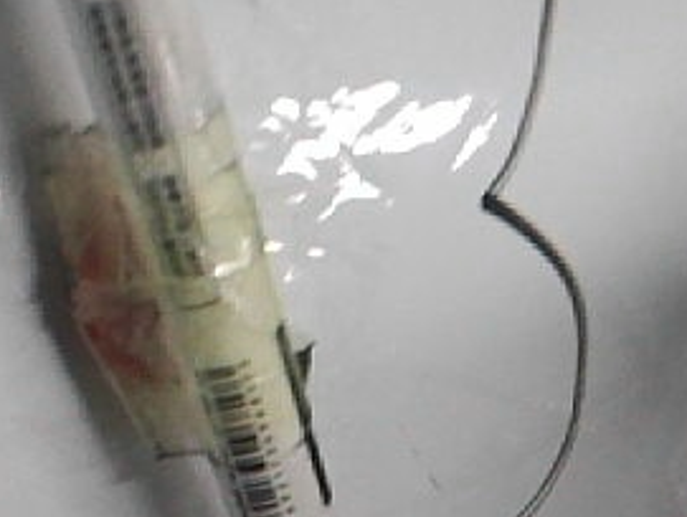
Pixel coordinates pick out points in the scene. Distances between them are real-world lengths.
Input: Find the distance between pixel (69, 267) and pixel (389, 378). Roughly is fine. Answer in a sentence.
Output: Going straight from pixel (69, 267) to pixel (389, 378) covers 6 cm.
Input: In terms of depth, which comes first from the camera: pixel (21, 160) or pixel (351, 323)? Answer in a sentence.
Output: Between pixel (21, 160) and pixel (351, 323), the lens is nearest to pixel (21, 160).
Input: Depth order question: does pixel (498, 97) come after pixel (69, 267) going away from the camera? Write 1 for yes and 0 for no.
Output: 1
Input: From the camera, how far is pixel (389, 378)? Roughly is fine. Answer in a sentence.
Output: Pixel (389, 378) sits 20 cm from the camera.
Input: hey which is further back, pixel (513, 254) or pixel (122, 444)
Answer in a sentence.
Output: Between pixel (513, 254) and pixel (122, 444), the one lying at greater depth is pixel (513, 254).
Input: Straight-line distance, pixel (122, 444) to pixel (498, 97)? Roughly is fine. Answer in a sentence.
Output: A straight line from pixel (122, 444) to pixel (498, 97) would be 8 cm long.
